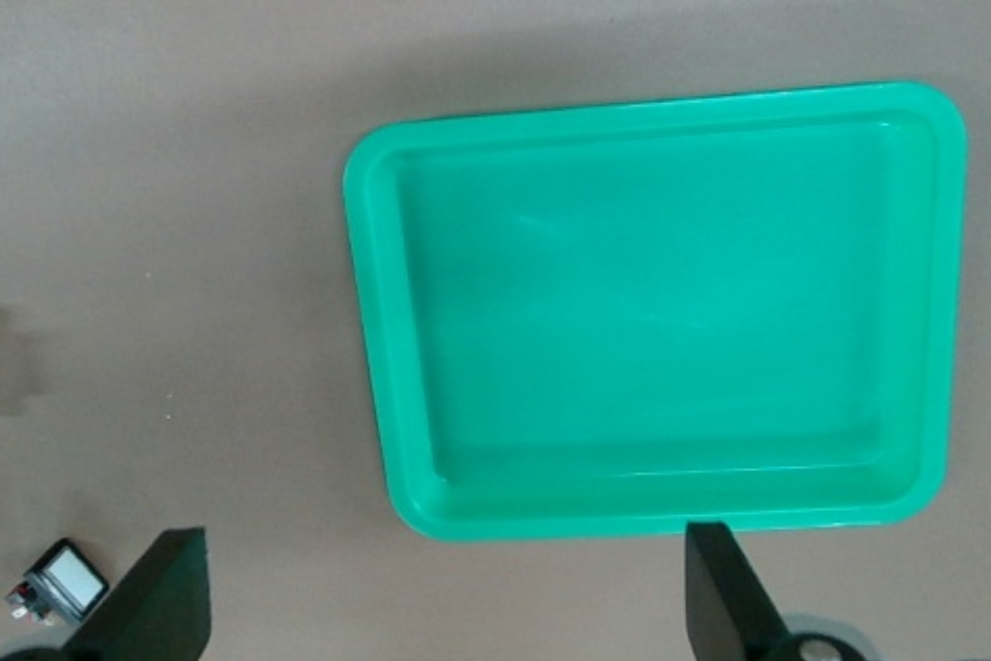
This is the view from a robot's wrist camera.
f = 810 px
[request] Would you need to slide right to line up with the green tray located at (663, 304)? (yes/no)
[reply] yes
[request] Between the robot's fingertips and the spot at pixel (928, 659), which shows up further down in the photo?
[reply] the spot at pixel (928, 659)
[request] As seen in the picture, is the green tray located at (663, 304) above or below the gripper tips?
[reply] above
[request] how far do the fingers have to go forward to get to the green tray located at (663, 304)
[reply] 31.9 cm
